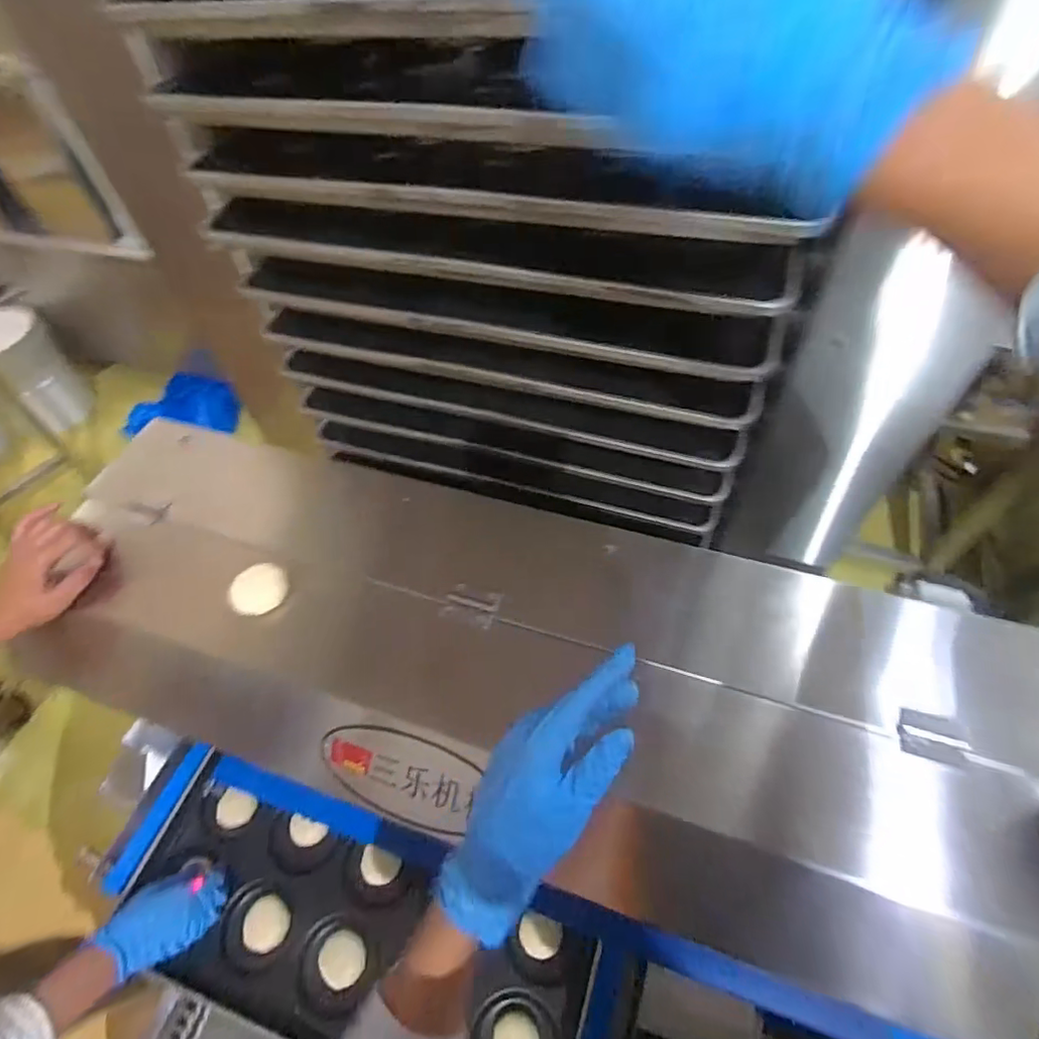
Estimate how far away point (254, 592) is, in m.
0.60
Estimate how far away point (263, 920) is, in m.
0.75
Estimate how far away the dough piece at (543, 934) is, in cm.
71.3
